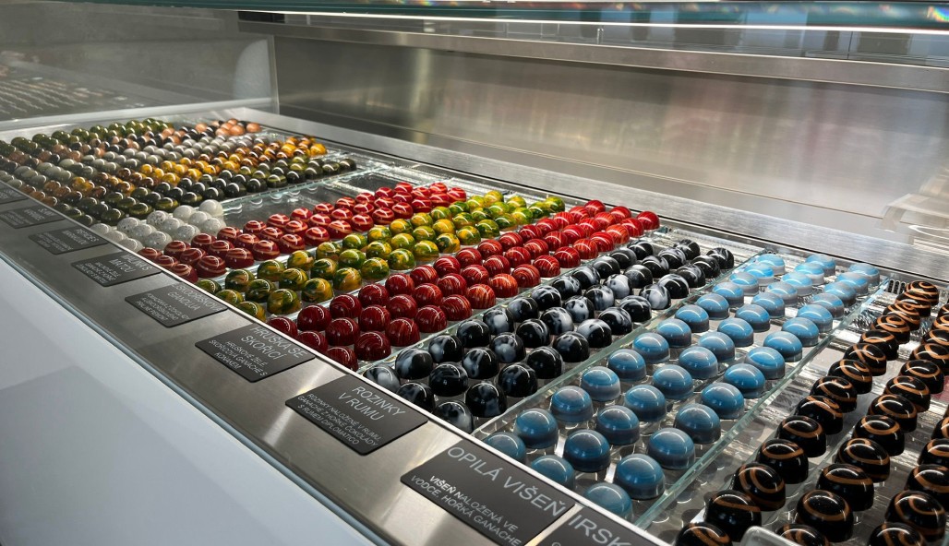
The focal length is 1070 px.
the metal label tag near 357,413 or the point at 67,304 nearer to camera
the metal label tag near 357,413
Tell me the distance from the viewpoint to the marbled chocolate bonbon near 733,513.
0.526 meters
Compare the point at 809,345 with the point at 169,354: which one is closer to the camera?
the point at 169,354
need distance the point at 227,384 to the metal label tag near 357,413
0.083 meters
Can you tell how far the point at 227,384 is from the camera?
0.595 meters
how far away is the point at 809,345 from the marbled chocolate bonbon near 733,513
0.248 meters
